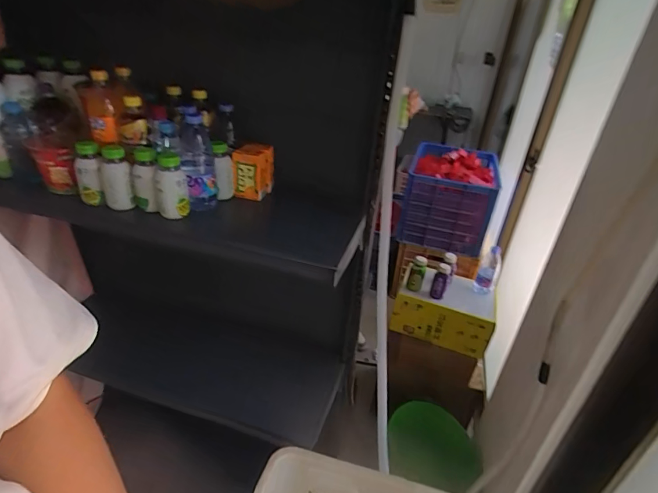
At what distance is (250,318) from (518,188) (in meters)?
1.466

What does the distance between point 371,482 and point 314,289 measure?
590 millimetres

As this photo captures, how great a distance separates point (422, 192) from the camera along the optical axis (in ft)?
7.184

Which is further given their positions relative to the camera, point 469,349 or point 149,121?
point 469,349

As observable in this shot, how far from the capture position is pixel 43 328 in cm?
33.4

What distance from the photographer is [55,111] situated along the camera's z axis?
0.919 meters

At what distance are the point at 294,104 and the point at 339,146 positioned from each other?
16.4 cm

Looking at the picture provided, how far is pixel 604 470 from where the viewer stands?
875 mm

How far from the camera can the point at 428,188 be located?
2154 millimetres

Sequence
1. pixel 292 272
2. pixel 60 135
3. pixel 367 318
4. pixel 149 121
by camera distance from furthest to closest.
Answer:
pixel 367 318, pixel 292 272, pixel 60 135, pixel 149 121

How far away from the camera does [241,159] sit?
0.897 m

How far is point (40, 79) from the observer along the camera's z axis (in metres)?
0.959

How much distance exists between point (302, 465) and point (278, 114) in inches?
33.33

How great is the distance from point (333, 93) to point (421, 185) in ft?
4.472

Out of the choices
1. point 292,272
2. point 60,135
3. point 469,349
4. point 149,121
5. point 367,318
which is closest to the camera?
point 149,121

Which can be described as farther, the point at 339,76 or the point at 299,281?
the point at 299,281

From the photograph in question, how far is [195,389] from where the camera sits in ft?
3.882

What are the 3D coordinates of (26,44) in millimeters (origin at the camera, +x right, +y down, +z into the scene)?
(-692, -462, 912)

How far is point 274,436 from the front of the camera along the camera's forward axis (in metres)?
0.993

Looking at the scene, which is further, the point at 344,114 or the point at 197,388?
the point at 197,388

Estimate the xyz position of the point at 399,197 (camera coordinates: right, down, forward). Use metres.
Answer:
(0.504, -0.350, 2.843)

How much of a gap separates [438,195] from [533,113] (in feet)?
2.024

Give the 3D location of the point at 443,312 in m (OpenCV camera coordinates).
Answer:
(0.411, 0.238, 1.436)
